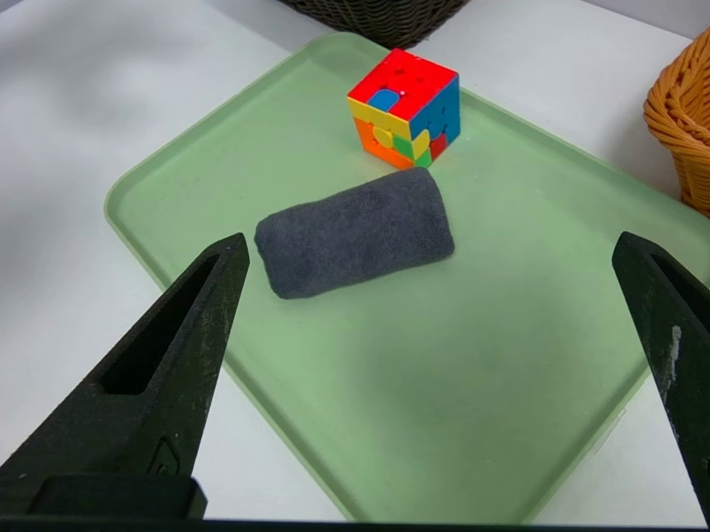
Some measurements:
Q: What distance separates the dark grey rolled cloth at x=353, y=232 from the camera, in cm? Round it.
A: It's about 29 centimetres away.
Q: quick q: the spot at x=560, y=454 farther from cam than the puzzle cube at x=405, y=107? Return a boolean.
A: false
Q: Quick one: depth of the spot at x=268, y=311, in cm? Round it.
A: Estimated at 32 centimetres.
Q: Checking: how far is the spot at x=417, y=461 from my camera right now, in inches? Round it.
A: Estimated at 10 inches.
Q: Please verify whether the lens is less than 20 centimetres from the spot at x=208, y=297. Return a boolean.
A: true
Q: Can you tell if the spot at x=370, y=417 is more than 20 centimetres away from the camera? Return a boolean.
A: true
